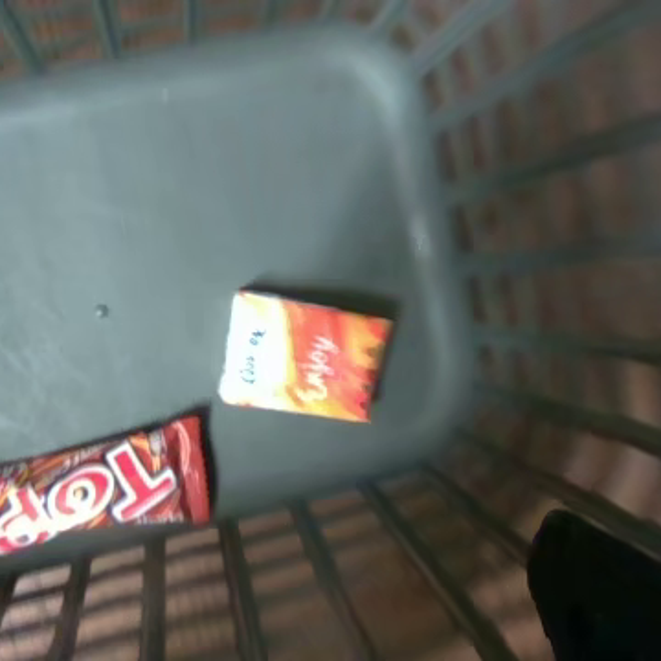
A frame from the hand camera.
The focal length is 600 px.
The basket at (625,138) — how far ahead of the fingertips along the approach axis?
13.1 cm.
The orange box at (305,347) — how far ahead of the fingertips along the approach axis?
18.5 cm.
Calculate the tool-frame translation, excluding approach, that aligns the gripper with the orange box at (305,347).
3.1 cm right, 6.2 cm down.
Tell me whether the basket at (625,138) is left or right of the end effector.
Right.
